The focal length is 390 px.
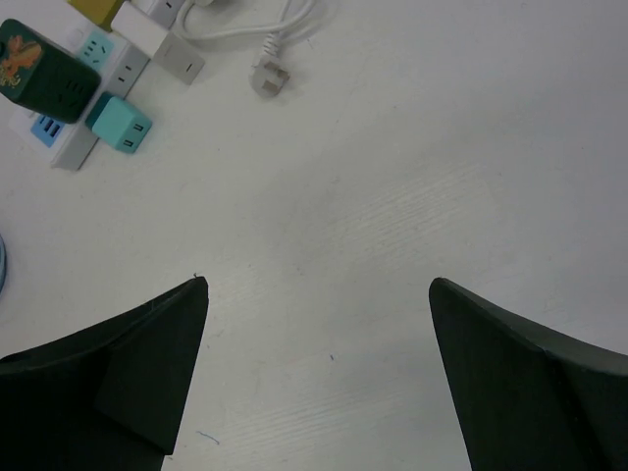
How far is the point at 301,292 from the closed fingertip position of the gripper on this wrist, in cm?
17.6

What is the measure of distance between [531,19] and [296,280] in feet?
0.895

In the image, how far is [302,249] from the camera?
32.6 centimetres

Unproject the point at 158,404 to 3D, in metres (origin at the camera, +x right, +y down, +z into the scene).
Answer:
(-0.045, 0.045, 0.105)

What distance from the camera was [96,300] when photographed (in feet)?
1.242

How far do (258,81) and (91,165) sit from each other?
0.200 metres

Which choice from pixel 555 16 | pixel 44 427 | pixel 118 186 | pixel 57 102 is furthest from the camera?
pixel 118 186

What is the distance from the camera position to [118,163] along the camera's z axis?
38.3cm

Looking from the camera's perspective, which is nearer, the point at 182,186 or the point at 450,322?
the point at 450,322

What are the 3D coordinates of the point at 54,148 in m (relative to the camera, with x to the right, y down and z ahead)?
(-0.258, -0.090, 0.367)

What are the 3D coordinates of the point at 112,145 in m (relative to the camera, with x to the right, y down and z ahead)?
(-0.195, -0.089, 0.356)

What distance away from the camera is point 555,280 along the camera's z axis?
0.898 feet

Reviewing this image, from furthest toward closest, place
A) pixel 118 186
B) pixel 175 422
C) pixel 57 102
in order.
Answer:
pixel 118 186, pixel 57 102, pixel 175 422

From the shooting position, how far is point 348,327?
311 millimetres

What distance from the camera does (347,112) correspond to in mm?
324

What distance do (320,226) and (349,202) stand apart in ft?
0.103

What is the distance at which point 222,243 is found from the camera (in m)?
0.346

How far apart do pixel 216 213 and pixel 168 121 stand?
0.351ft

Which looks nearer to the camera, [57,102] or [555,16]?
[555,16]

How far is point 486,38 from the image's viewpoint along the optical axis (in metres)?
0.298

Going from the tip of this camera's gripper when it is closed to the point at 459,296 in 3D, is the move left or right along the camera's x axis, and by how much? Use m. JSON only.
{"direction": "right", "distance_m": 0.045}

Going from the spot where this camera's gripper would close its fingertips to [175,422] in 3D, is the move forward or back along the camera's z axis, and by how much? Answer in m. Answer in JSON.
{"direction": "back", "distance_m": 0.032}

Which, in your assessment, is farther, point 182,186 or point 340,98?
point 182,186

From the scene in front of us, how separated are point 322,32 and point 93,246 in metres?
0.300

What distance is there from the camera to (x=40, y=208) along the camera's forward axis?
40.6 centimetres

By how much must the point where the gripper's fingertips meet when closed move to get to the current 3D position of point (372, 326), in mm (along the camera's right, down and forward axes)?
(41, 49, 157)

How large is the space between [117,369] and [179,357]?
0.037 meters
